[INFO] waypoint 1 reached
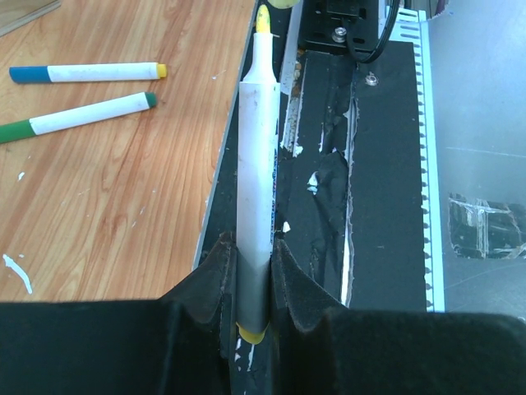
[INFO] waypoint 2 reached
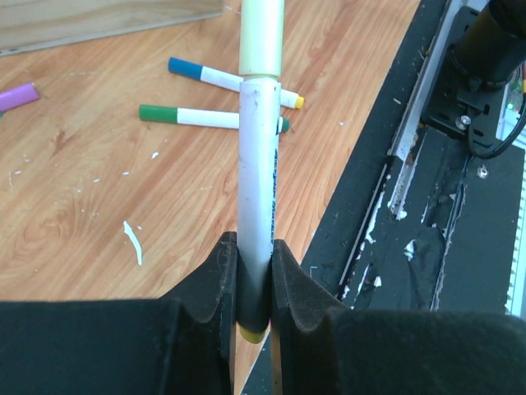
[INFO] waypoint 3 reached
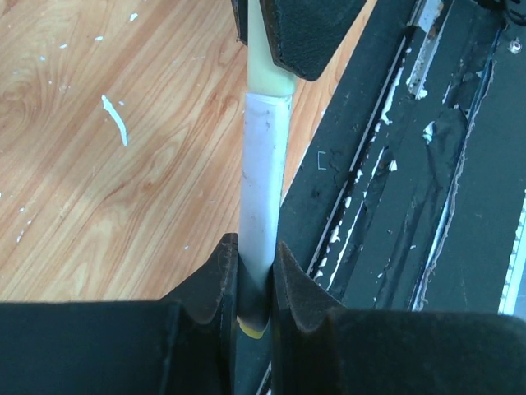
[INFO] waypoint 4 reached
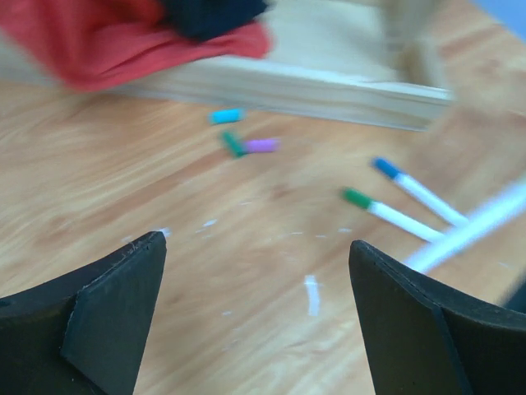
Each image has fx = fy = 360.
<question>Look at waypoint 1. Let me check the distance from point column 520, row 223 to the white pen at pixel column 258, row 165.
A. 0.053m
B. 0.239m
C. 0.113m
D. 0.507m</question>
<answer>B.</answer>
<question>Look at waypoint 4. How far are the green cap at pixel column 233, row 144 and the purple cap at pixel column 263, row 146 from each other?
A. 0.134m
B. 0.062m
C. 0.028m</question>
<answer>C.</answer>
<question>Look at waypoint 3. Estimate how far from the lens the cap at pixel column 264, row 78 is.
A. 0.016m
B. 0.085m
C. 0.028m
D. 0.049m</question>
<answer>B.</answer>
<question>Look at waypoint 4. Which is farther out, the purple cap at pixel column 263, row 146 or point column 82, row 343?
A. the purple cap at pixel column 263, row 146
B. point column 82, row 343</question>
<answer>A.</answer>
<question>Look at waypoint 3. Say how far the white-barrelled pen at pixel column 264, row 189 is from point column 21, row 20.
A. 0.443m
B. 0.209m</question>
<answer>B.</answer>
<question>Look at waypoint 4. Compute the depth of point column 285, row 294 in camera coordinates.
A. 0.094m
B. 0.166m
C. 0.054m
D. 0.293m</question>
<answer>D.</answer>
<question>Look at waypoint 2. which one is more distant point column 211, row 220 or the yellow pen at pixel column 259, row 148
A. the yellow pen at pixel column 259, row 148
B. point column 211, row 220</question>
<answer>B.</answer>
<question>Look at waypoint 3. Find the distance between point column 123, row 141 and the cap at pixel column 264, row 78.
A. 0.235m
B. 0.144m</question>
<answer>B.</answer>
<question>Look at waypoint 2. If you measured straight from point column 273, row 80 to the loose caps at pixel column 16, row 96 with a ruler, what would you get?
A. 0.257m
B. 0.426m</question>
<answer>A.</answer>
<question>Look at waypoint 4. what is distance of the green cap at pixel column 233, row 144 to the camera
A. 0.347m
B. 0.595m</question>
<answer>A.</answer>
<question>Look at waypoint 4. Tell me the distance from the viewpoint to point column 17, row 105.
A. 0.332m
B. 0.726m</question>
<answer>A.</answer>
